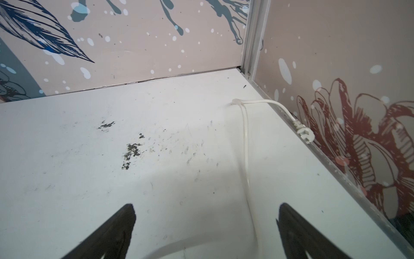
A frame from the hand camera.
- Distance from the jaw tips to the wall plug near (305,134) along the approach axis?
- It's 18.8 centimetres.
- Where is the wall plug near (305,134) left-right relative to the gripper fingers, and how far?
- About 20.1 centimetres right, I think.
